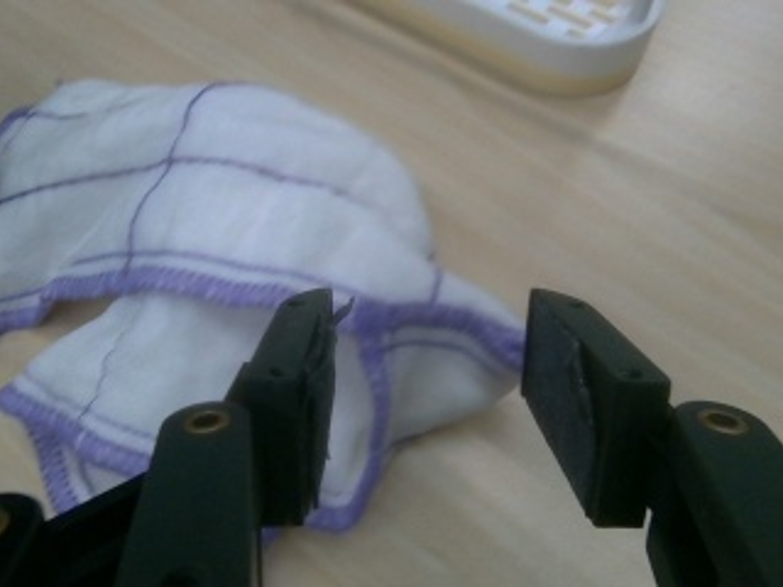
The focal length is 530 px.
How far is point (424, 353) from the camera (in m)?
0.138
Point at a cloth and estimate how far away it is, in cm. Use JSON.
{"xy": [194, 245], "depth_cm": 14.8}
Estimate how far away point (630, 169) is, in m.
0.206
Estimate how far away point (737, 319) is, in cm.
17.3
